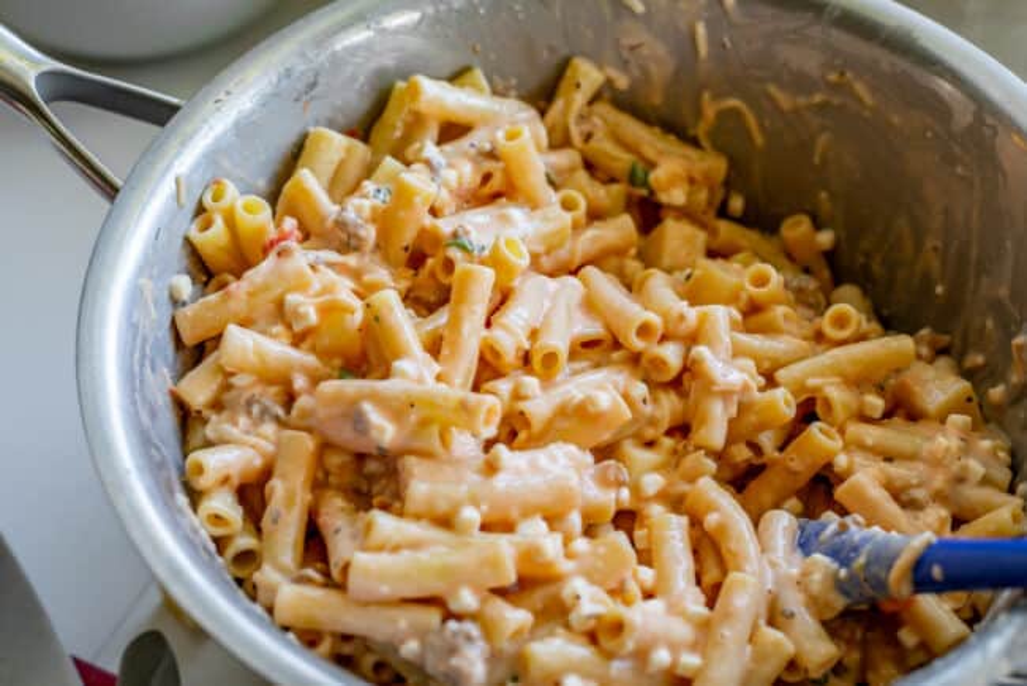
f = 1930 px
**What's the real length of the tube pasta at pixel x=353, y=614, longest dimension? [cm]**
5 centimetres

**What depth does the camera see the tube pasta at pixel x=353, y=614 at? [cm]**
54 centimetres

